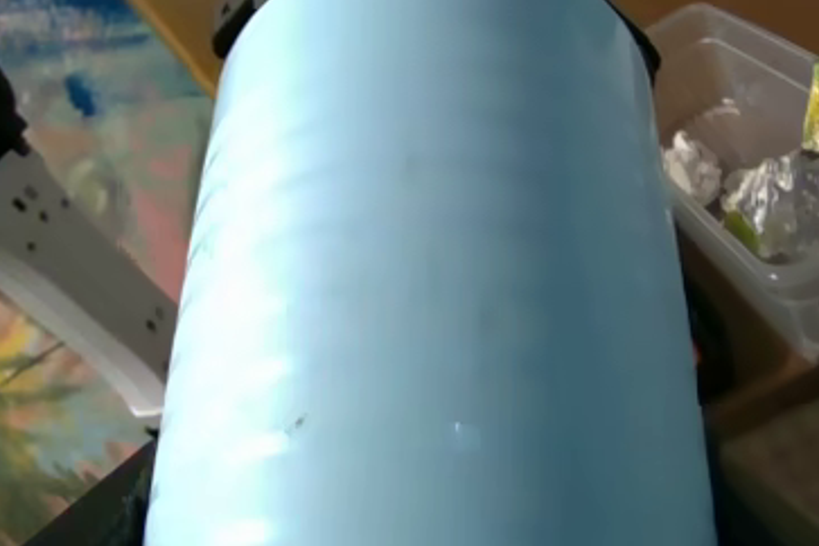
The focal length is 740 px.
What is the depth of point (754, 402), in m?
0.438
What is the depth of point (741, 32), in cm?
57.4
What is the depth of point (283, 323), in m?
0.071
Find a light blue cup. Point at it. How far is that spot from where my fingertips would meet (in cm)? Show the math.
Where the fingertips would meet: pixel (399, 500), depth ≈ 9.5 cm
Light blue cup: pixel (432, 479), depth ≈ 5.9 cm
Forward = object depth − fingertip depth = 5.9 − 9.5 = -3.6 cm
Right of the fingertips ≈ 0.3 cm
Down from the fingertips ≈ -1.5 cm
Total distance = √(forward² + right² + down²) = √((-3.6)² + 0.3² + (-1.5)²) = 3.9 cm
